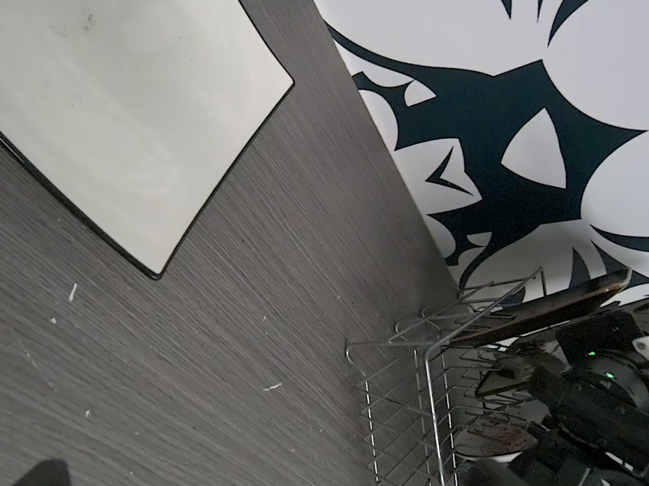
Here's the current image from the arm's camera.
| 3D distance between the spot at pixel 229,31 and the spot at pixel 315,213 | 6.9 inches |
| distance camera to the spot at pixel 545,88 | 19.7 inches |
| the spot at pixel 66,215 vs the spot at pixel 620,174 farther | the spot at pixel 620,174 |
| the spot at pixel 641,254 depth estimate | 24.9 inches |
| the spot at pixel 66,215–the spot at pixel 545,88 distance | 19.5 inches |
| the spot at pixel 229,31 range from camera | 12.7 inches |
